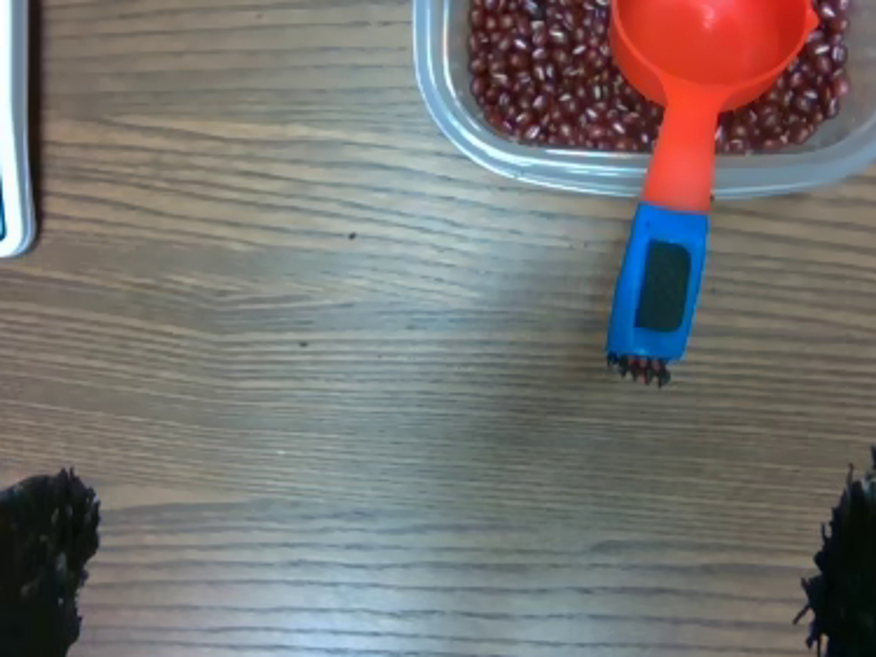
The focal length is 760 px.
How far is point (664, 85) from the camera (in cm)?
23.7
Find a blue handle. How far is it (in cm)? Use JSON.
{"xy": [655, 298], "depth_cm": 22.0}
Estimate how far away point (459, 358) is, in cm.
31.9
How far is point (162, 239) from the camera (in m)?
0.331
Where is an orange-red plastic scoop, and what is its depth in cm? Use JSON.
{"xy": [713, 17], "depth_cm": 27.0}
